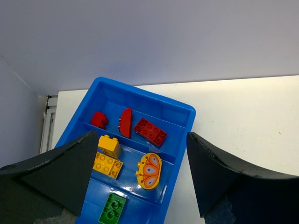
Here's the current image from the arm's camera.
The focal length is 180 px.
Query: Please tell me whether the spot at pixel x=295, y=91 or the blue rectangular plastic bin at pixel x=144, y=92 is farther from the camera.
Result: the spot at pixel x=295, y=91
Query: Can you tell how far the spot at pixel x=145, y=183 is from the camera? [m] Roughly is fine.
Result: ~0.31m
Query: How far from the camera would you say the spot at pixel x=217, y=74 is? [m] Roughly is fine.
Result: ~0.43m
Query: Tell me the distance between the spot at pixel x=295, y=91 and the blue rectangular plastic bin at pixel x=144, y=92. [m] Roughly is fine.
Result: ~0.38m
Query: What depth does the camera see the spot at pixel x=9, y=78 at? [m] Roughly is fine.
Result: ~0.34m
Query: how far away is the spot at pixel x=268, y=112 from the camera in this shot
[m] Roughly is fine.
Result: ~0.41m
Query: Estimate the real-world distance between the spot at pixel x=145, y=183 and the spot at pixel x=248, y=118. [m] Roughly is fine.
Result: ~0.27m
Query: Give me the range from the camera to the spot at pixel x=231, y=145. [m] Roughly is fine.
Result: ~0.38m
